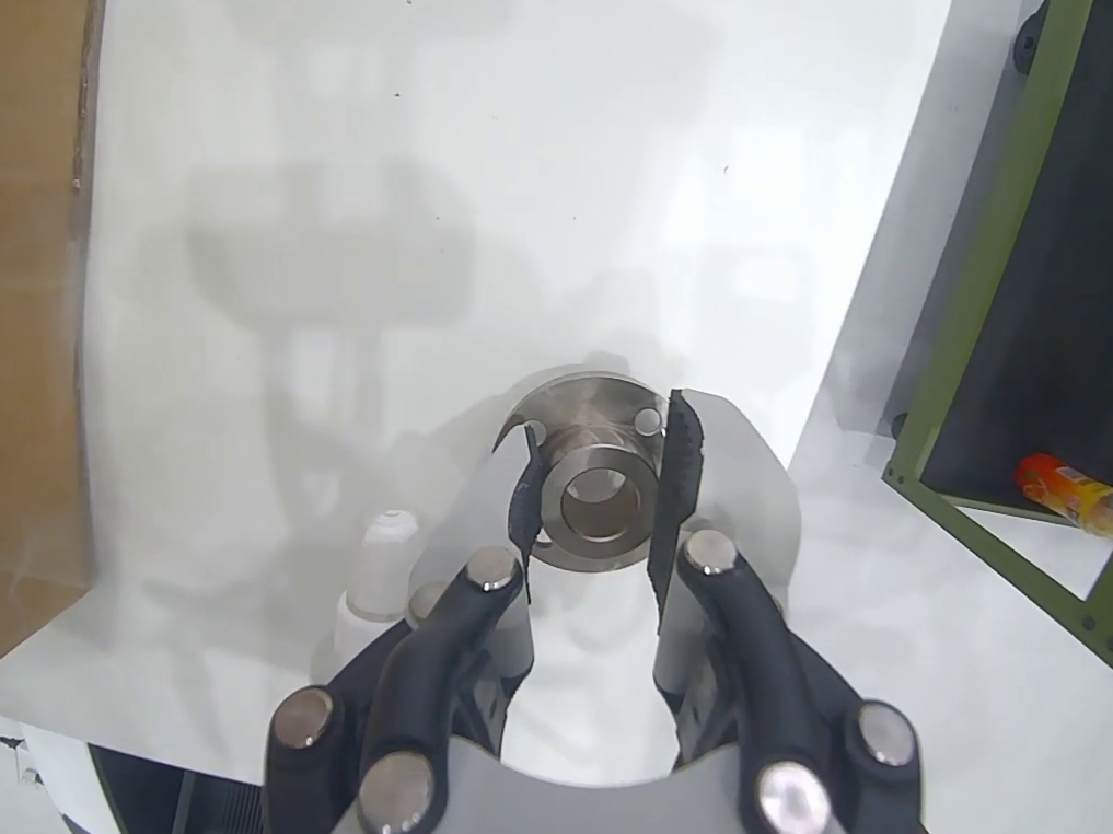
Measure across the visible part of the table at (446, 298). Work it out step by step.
Physical span: about 20.6 cm
Opposite edges: (90, 230), (824, 371)
Apparent span = sqrt((824 - 90)^2 + (371 - 230)^2) = 747 px
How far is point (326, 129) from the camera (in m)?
0.128
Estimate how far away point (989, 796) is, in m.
1.065
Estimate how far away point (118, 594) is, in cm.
17.7
